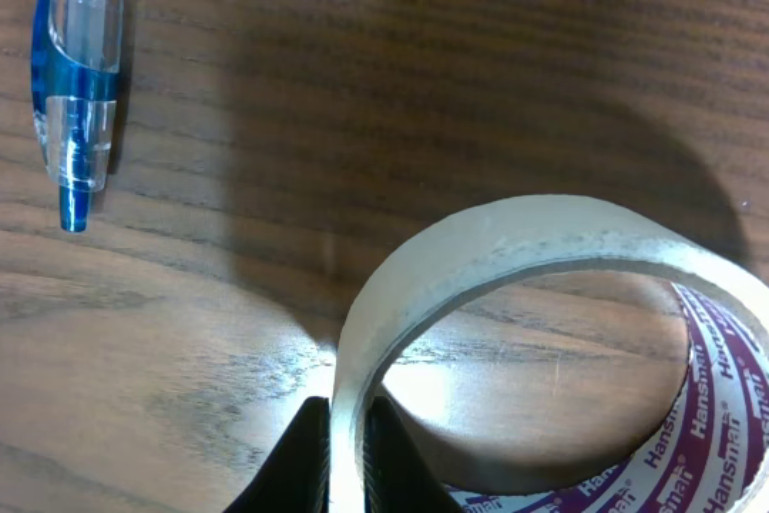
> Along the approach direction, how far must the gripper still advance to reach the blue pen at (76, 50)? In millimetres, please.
16 millimetres ahead.
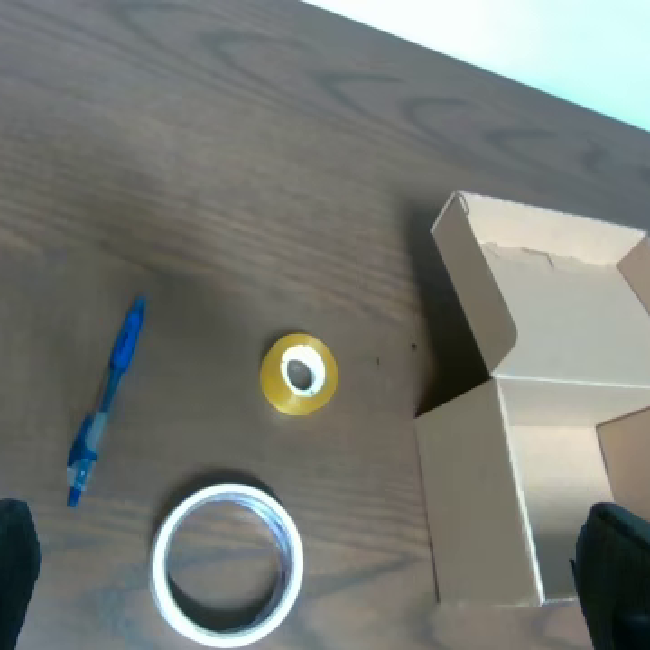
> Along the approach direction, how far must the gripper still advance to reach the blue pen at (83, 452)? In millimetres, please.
213 millimetres ahead.
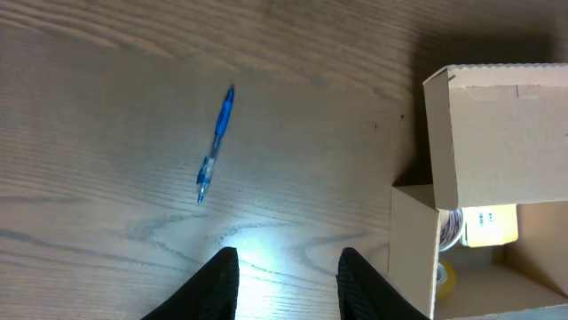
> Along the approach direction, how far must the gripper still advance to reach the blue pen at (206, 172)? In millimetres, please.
238 millimetres ahead.
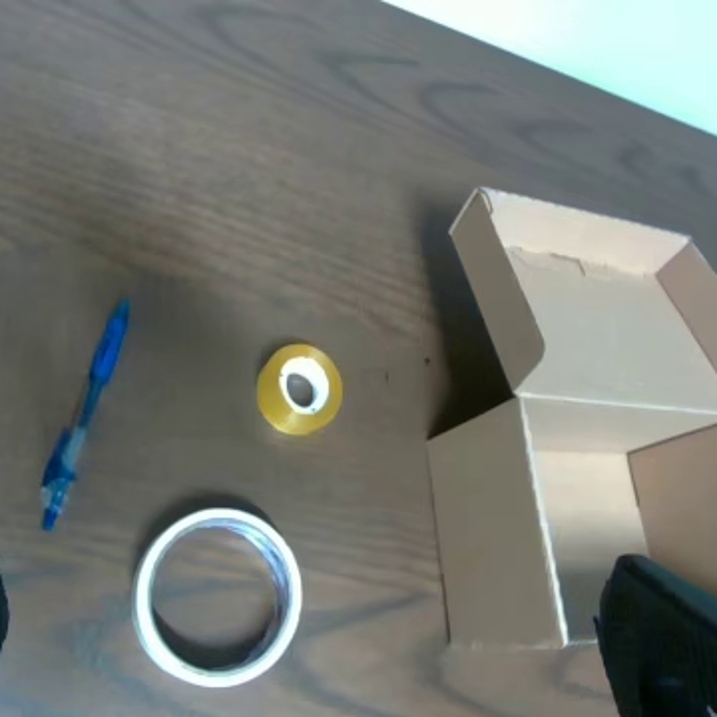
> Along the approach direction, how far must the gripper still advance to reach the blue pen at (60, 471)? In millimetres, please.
218 millimetres ahead.
